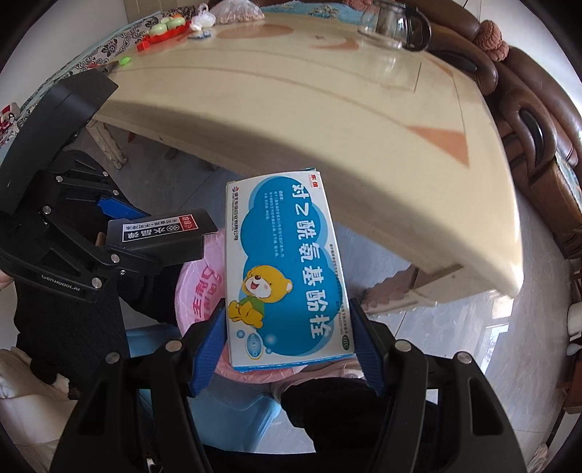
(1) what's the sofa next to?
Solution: The brown sofa is next to the cream table.
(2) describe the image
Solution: A black gripper holds a blue and white pack with a cartoon bear over a pink-lined container, beside a cream table with a brown leather sofa behind it and another black gripper-like device at the left.
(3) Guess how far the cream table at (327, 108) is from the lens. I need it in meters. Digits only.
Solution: 0.219
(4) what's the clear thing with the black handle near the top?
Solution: It looks like a glass kettle or pitcher.
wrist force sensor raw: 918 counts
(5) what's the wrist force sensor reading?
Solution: It reads 918 counts.
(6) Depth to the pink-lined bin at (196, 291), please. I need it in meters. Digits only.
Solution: 0.378
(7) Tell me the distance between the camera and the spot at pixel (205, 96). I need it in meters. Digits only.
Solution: 0.228
